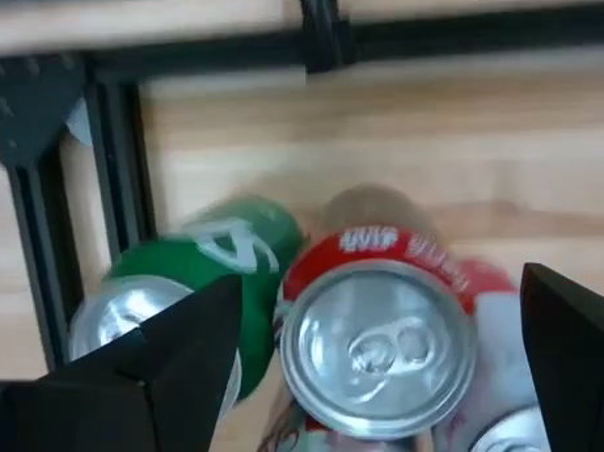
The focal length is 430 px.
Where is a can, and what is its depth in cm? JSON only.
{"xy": [376, 334], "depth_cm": 11.5}
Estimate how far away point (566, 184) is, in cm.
21.3
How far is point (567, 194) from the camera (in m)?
0.214
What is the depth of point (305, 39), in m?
0.192
